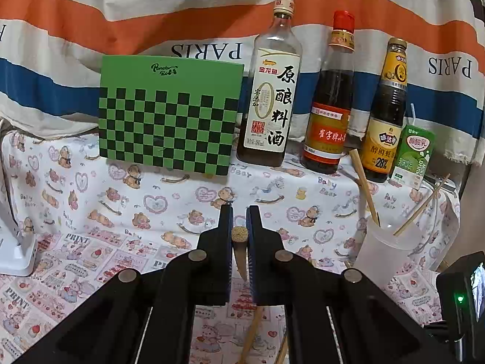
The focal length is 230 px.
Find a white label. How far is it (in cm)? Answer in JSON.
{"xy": [277, 67], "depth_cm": 27.9}
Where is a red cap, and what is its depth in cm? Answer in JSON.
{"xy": [344, 19], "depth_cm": 26.8}
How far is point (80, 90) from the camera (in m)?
0.283
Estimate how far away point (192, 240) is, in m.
0.323
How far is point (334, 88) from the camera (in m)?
0.296
